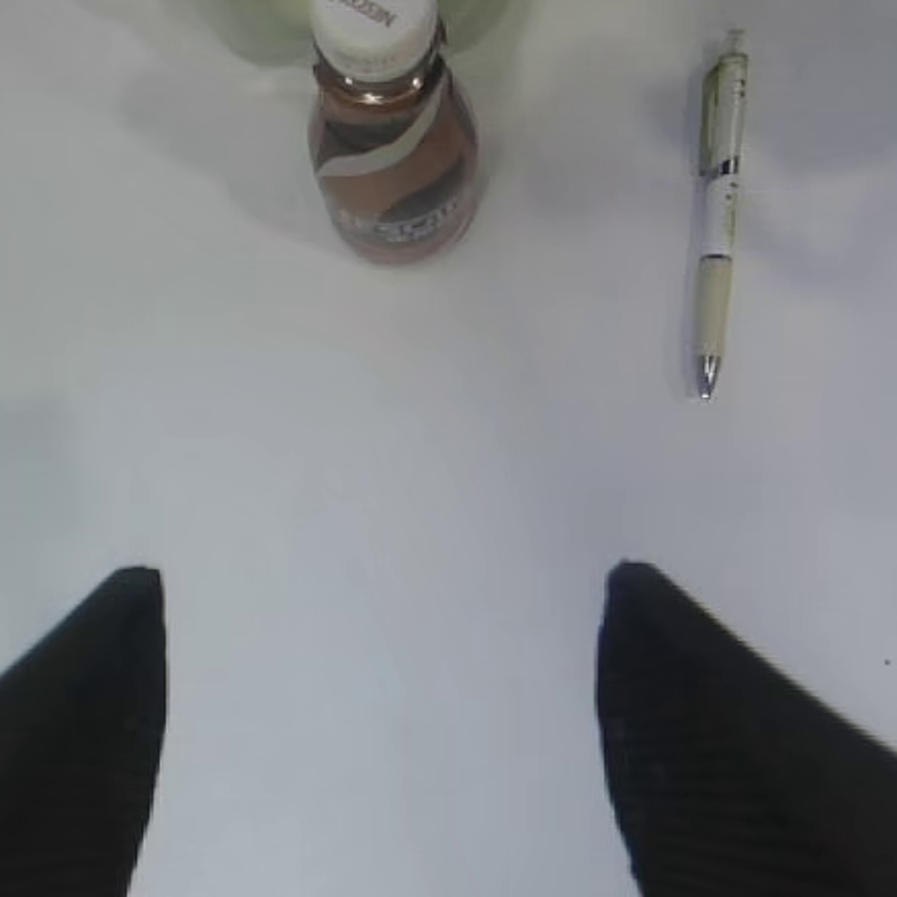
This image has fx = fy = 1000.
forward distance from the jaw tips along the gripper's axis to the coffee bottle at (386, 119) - 18.9 centimeters.
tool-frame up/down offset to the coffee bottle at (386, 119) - Up: 3.8 centimeters.
